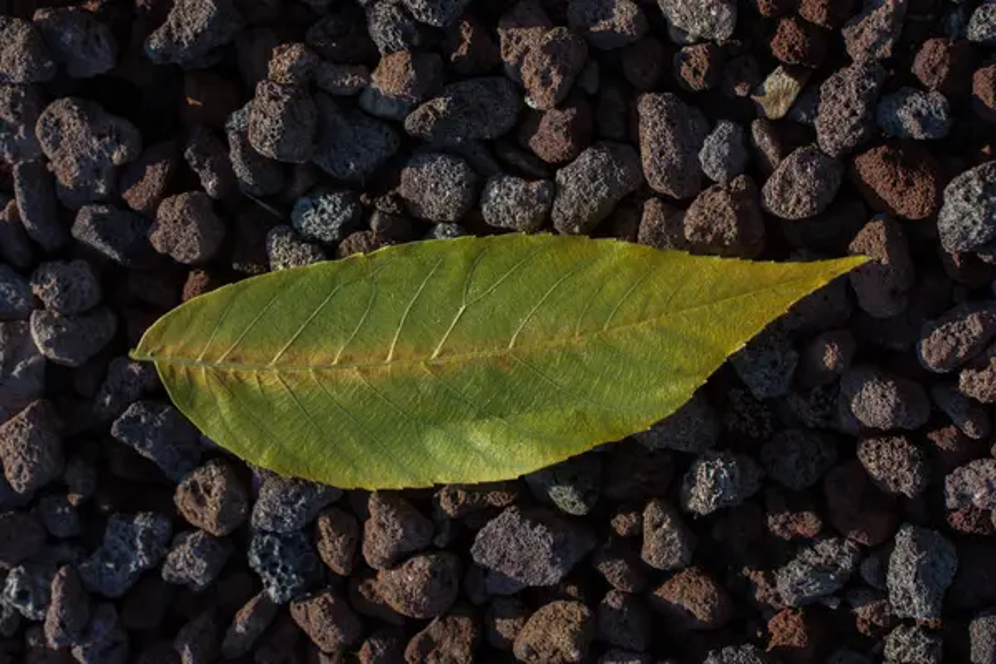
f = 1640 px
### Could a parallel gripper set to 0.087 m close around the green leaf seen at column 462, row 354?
yes

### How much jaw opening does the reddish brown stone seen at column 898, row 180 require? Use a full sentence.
The breadth of the reddish brown stone seen at column 898, row 180 is about 0.011 m.

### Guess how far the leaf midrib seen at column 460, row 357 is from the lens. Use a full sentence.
Looking through the camera, the leaf midrib seen at column 460, row 357 is about 0.251 m away.

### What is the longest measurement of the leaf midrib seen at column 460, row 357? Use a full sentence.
The estimate for the length of the leaf midrib seen at column 460, row 357 is 0.108 m.

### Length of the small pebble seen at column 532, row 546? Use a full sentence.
Measured end to end, the small pebble seen at column 532, row 546 is approximately 0.020 m.

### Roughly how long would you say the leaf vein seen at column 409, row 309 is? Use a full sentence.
Lengthwise, the leaf vein seen at column 409, row 309 comes in at around 0.018 m.

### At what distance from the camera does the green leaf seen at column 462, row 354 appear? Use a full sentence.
In camera coordinates, the green leaf seen at column 462, row 354 has a depth of 0.251 m.

